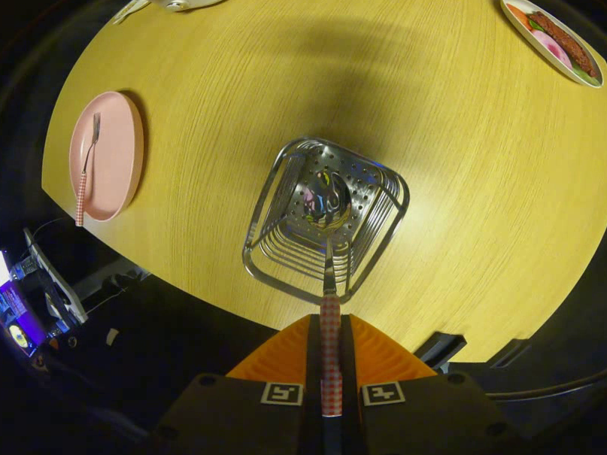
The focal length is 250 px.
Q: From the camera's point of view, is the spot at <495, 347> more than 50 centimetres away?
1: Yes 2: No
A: 2
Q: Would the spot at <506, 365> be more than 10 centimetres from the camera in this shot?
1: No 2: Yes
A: 2
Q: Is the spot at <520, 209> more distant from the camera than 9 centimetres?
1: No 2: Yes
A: 2
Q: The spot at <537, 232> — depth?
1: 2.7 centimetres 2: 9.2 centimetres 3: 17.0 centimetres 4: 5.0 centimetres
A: 3
